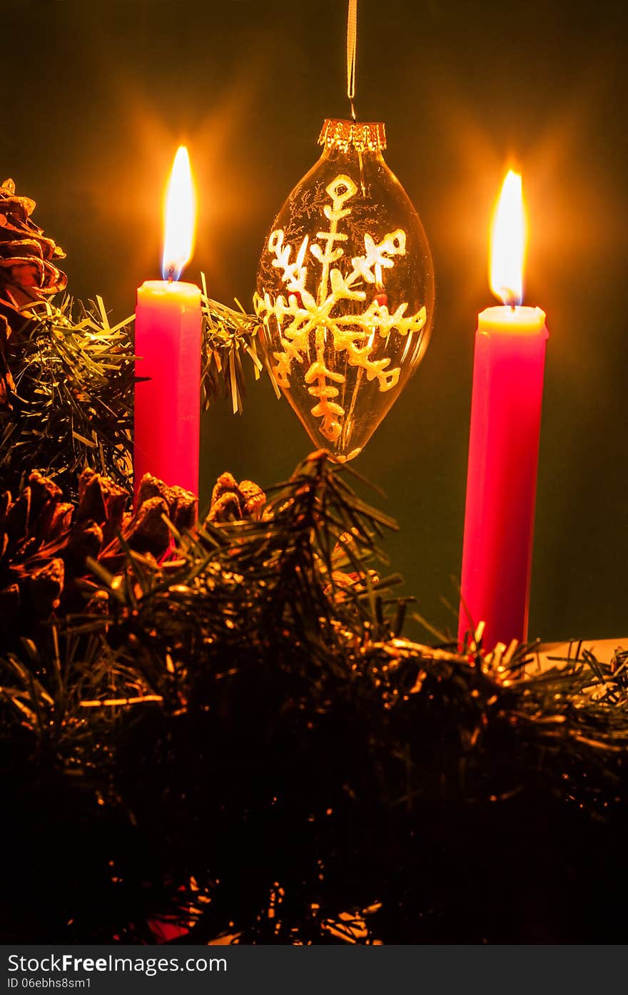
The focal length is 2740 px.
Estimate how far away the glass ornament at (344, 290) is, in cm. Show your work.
Opposite edges: (376, 122), (335, 461)
Real size ≈ 11.1 cm
Size in the image = √((376 − 335)² + (461 − 122)²) = 341 px
Depth = focal length × real size ÷ size in the image = 2740 × 11.1 ÷ 341 = 89.2 cm
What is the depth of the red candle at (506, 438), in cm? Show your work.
Opposite edges: (521, 177), (488, 649)
Real size ≈ 13.9 cm
Size in the image = √((521 − 488)² + (649 − 177)²) = 473 px
Depth = focal length × real size ÷ size in the image = 2740 × 13.9 ÷ 473 = 80.5 cm
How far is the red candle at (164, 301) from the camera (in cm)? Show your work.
Opposite edges: (179, 148), (173, 486)
Real size ≈ 10.3 cm
Size in the image = √((179 − 173)² + (486 − 148)²) = 338 px
Depth = focal length × real size ÷ size in the image = 2740 × 10.3 ÷ 338 = 83.5 cm
